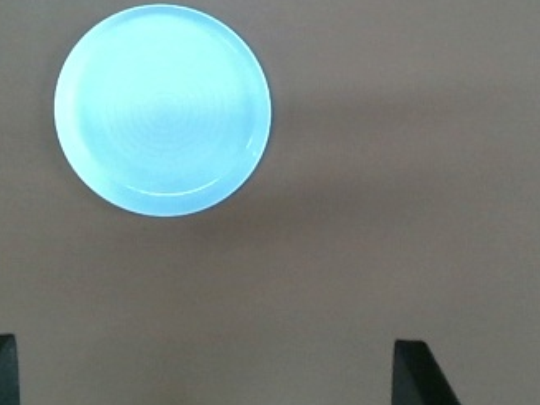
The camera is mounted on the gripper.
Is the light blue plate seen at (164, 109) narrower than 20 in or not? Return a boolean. true
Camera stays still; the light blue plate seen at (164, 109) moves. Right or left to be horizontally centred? right
